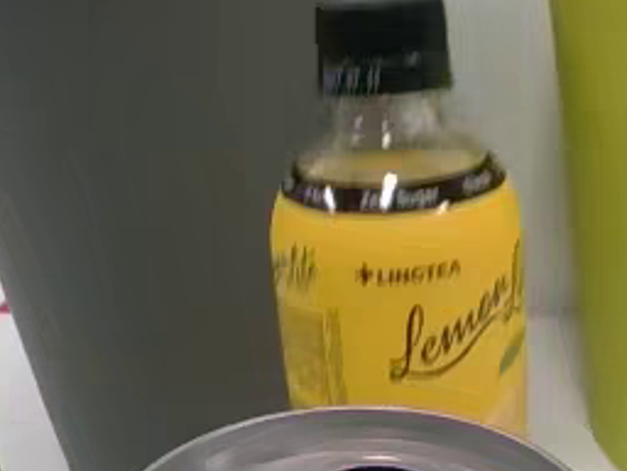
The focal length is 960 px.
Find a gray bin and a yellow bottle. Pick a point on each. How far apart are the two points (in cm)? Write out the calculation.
Gray bin: pixel (123, 145), depth ~ 31.7 cm
Yellow bottle: pixel (397, 248), depth ~ 21.4 cm
Difference in the image plane ~ 9.5 cm
Depth difference = 31.7 - 21.4 = 10.3 cm
Total distance = sqrt(difference in the image plane**2 + depth difference**2) = sqrt(9.5**2 + 10.3**2) = 14.0 cm
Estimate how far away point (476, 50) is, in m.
0.497
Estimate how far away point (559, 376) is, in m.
0.478
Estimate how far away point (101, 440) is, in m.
0.390
